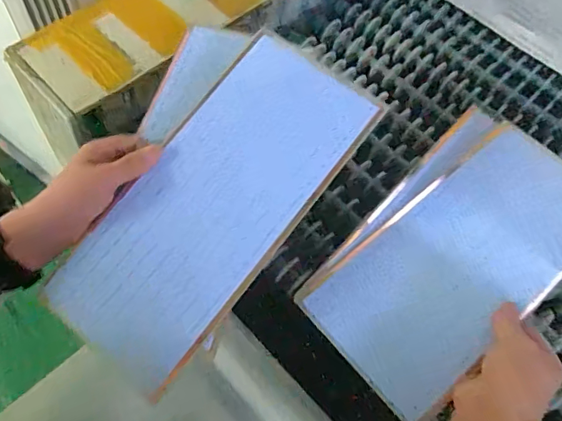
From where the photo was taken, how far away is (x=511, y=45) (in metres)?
0.756

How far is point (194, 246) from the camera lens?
445 millimetres

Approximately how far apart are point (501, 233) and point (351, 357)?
0.215m

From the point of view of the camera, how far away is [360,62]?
712 millimetres

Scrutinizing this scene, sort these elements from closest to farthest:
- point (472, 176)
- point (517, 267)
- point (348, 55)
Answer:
1. point (517, 267)
2. point (472, 176)
3. point (348, 55)

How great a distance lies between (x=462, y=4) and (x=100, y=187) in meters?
0.634

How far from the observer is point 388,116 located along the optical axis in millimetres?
666

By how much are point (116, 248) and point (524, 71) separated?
0.653 metres

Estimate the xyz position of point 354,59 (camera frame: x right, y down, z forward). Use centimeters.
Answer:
(10.9, -22.7, 71.4)

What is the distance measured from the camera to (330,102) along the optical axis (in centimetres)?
46.2

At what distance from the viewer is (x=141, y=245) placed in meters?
0.441

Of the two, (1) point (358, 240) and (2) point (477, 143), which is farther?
(2) point (477, 143)

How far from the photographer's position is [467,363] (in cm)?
45.4

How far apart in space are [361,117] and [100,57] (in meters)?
0.330

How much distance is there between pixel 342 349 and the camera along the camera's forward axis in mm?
460

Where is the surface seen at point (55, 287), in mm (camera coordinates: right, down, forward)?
(-214, 74, 428)

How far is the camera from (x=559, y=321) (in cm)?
57.3

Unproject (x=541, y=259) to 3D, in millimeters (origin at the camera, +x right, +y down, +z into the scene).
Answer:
(264, 50, 512)

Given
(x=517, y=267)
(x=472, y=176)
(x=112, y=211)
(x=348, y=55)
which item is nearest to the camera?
(x=112, y=211)

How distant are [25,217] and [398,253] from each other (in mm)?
372

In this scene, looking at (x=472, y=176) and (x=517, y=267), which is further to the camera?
(x=472, y=176)

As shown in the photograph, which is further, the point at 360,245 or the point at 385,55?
the point at 385,55

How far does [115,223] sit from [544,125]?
611 millimetres
